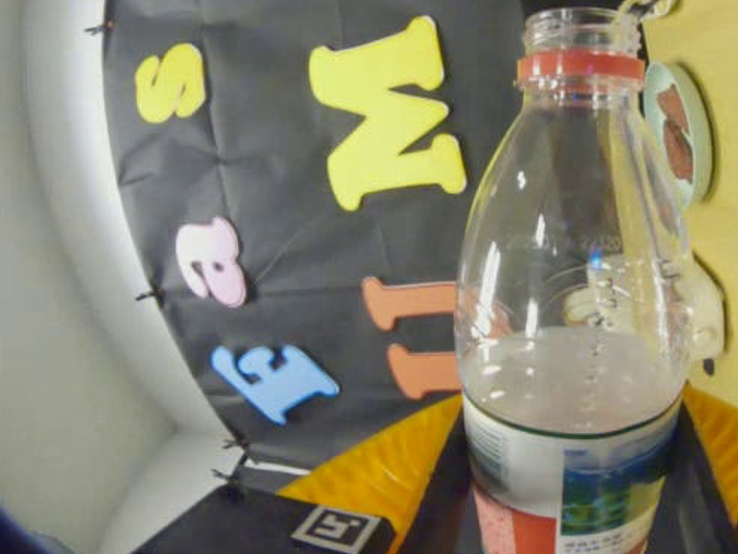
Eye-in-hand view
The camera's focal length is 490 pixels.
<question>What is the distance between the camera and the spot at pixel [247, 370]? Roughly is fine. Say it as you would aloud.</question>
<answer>One hundred thirty-seven centimetres</answer>
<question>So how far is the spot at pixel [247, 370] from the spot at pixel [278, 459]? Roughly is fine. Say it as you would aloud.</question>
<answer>Thirty-five centimetres</answer>
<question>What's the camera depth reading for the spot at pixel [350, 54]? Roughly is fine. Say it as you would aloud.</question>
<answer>Eighty-five centimetres</answer>
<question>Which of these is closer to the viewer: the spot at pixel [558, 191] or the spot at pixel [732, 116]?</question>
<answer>The spot at pixel [558, 191]</answer>
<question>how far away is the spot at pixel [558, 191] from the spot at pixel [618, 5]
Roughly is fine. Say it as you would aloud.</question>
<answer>Seventy-eight centimetres</answer>
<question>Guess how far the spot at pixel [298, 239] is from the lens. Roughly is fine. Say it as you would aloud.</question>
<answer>One hundred eight centimetres</answer>
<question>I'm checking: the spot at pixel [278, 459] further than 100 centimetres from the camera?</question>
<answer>Yes</answer>
